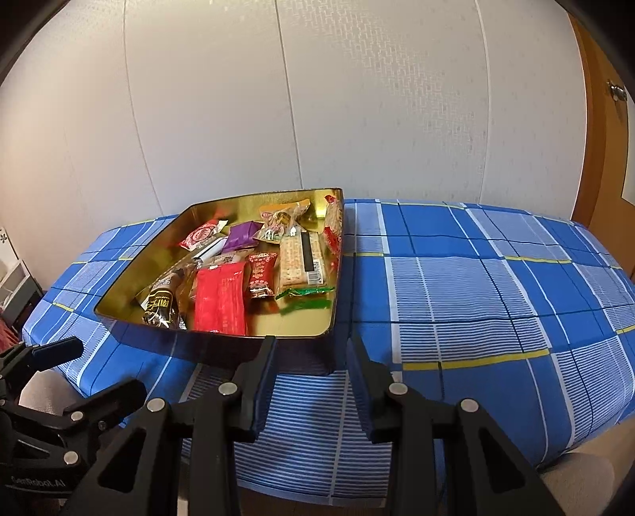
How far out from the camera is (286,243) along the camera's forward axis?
11.41 inches

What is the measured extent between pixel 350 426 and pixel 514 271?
11.11 inches

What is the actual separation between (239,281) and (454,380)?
0.708ft

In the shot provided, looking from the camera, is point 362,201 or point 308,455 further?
point 362,201

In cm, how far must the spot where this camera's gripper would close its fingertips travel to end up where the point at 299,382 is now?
6.8

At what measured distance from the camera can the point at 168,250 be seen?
0.35 metres

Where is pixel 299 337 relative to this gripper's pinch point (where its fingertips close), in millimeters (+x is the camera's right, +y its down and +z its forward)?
(-9, 3, 24)

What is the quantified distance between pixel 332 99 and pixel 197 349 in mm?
450

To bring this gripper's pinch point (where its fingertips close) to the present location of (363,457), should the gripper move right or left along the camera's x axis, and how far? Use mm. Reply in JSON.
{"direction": "right", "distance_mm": 33}

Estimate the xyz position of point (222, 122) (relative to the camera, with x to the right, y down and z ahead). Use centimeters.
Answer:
(-18.5, -31.8, 41.1)

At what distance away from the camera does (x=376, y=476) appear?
11.0 centimetres

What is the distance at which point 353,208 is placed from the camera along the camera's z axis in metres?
0.41

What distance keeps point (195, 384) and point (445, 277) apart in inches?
11.05

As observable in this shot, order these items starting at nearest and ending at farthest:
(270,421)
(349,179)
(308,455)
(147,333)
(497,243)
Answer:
(308,455), (270,421), (147,333), (497,243), (349,179)

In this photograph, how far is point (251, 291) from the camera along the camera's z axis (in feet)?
0.79

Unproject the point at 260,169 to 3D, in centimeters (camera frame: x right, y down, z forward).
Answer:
(-10.6, -22.3, 47.2)

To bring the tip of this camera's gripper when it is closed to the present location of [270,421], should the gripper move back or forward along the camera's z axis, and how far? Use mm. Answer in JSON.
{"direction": "forward", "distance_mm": 23}

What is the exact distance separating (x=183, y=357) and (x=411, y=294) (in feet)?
0.78

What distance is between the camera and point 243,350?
0.17m

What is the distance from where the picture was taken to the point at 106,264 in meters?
0.40

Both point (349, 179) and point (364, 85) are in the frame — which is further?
point (349, 179)

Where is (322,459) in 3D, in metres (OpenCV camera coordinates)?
(0.008, 0.119, 0.126)

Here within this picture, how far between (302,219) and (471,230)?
0.28 meters

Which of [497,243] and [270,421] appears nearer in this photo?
[270,421]

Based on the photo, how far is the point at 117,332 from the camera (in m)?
0.21

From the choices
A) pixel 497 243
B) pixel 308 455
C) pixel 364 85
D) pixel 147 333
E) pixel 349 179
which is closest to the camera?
pixel 308 455

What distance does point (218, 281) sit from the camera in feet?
0.80
